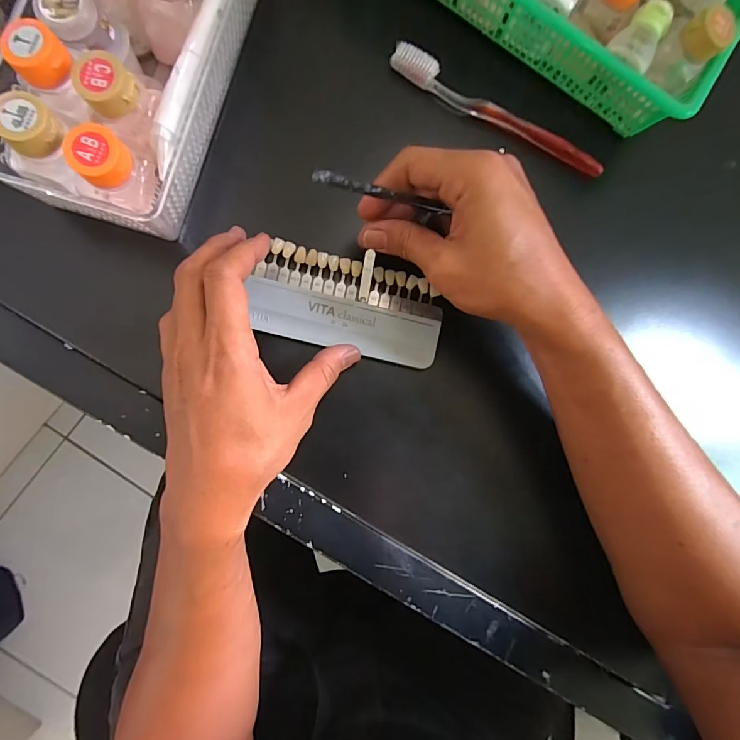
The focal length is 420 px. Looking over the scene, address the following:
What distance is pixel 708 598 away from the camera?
237 millimetres

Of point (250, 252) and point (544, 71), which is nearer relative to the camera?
point (250, 252)

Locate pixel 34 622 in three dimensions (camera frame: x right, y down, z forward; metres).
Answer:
(-0.717, 0.540, 0.889)

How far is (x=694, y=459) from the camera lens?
0.811ft

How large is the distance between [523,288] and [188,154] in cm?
22.4

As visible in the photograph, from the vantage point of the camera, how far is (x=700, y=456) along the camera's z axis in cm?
25.3

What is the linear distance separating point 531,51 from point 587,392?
278 mm

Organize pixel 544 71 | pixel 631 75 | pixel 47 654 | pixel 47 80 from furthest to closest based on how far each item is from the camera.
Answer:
pixel 47 654
pixel 544 71
pixel 631 75
pixel 47 80

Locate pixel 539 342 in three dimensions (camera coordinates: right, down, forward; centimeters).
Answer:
(10.2, -1.7, 25.2)

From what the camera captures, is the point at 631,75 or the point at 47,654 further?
the point at 47,654

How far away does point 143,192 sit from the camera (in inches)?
9.99

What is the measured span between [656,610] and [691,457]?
0.10m

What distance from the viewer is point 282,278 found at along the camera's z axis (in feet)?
0.99

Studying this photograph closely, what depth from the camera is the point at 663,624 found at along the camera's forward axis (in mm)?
258

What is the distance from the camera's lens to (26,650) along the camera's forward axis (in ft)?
2.92

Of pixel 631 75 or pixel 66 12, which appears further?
pixel 631 75

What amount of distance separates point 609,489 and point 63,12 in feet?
1.41

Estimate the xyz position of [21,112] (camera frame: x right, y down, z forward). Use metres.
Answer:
(-0.187, -0.139, 0.224)

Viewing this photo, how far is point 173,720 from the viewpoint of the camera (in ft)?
0.94

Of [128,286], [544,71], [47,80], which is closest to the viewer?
[47,80]

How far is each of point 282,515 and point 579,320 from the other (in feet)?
0.74

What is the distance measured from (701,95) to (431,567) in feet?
1.29

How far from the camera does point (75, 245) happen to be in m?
0.34
